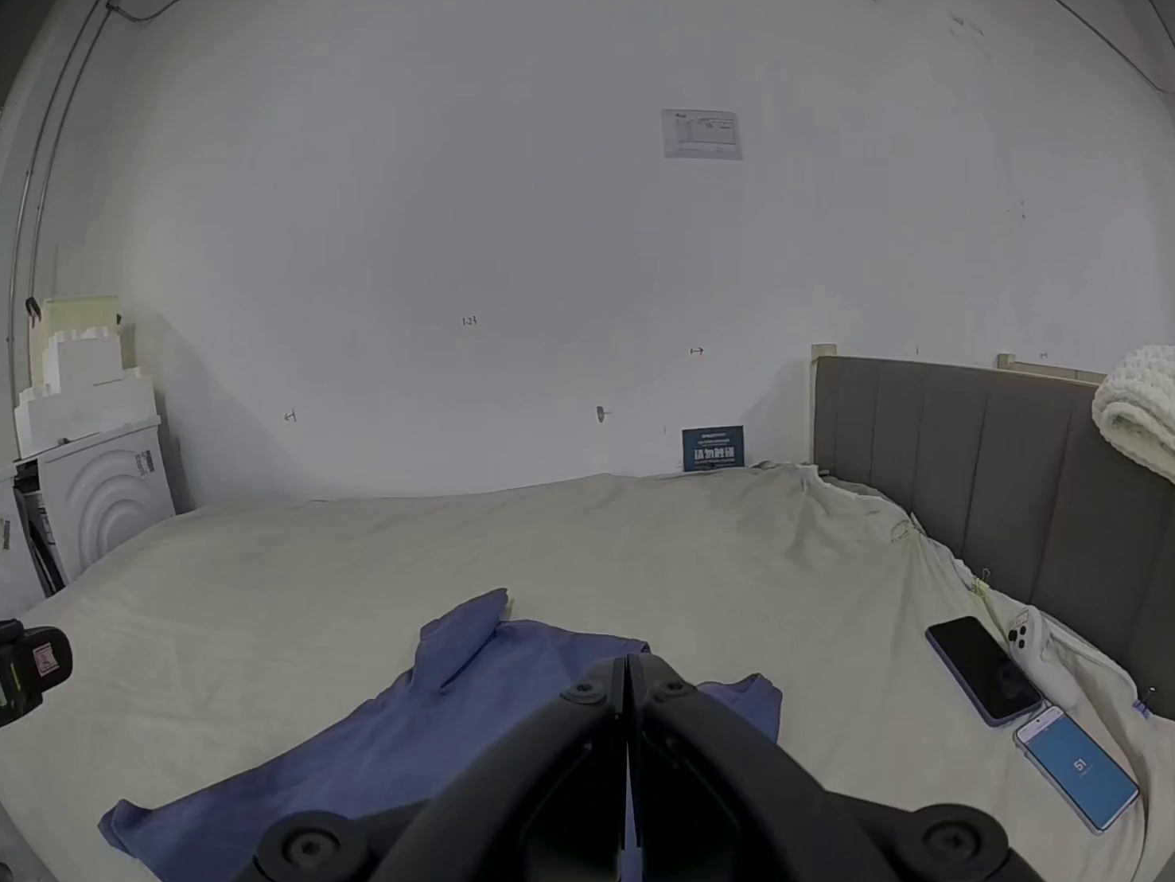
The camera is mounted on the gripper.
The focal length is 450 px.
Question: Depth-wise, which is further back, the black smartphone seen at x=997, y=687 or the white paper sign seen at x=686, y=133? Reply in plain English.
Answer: Ranking the black smartphone seen at x=997, y=687 and the white paper sign seen at x=686, y=133 by depth, the farther comes out as the white paper sign.

